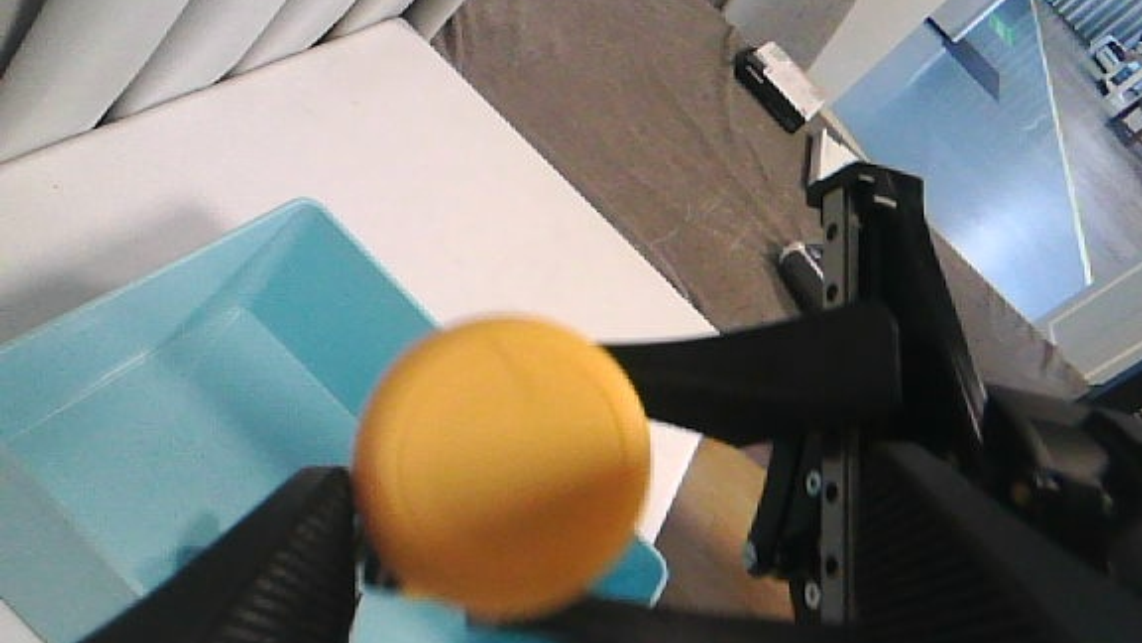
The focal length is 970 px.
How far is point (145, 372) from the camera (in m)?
0.563
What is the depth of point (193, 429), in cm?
56.2
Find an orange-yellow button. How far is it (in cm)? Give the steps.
Pixel: (500, 461)
Edge pixels: (455, 602), (548, 324)
Size in the image = sqrt((548 - 455)^2 + (602 - 324)^2) = 293 px
Actual size ≈ 3.6 cm
Depth = focal length * actual size / size in the image = 970 * 3.6 / 293 = 11.9 cm
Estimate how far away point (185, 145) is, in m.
0.686
